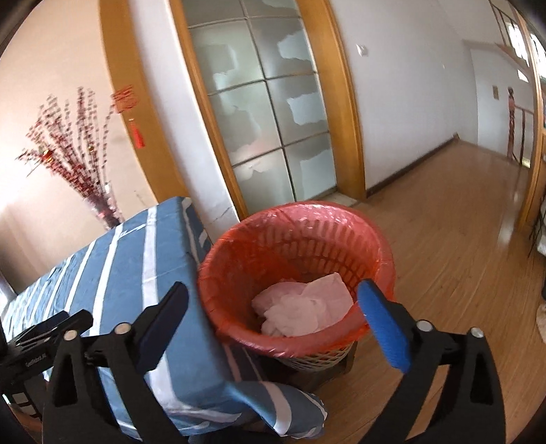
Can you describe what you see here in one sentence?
A red basket with pale fabric inside sits beside a surface covered in blue and white striped cloth, in a room with a brown floor, white walls and a tall wood-framed panel door.

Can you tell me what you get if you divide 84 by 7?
It's 12.

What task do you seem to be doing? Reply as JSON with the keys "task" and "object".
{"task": "handling laundry, perhaps picking it up or putting it away", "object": "pale cloth in a red basket"}

Say which is more distant from the camera: point (204, 118) or the red basket near (240, 246).
point (204, 118)

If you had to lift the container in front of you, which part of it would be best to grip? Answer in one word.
Rim

Distance of the wooden floor near (449, 239) from the lens? Report lengths in inches.
41.8 inches

